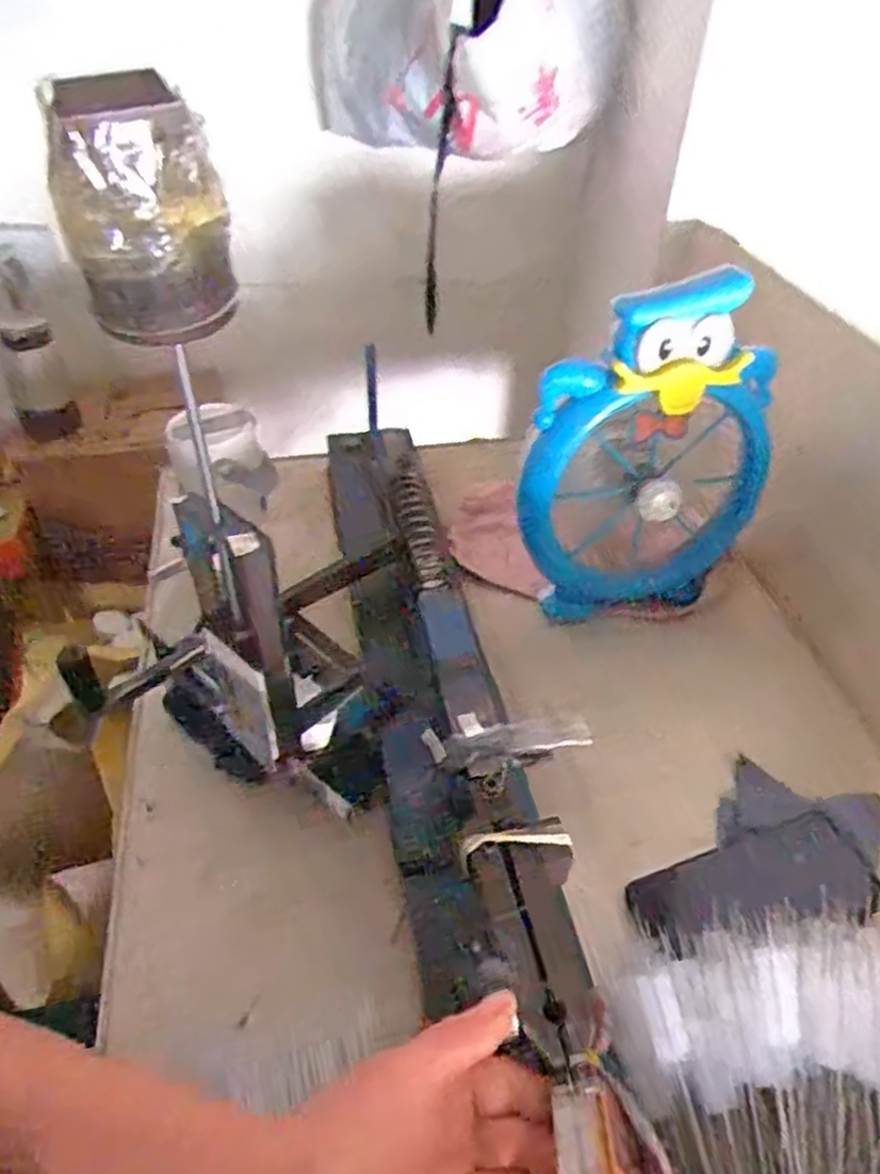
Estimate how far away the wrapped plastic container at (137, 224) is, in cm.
30.3
